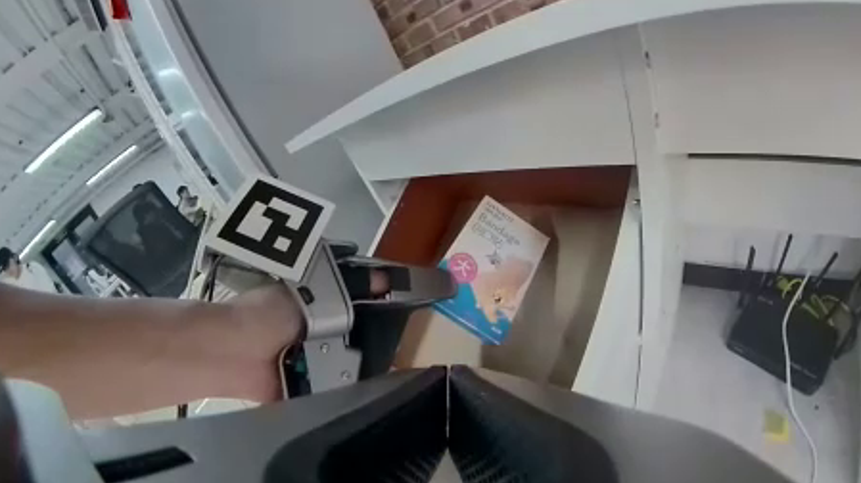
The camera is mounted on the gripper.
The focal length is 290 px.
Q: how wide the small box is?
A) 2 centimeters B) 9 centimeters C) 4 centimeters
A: B)
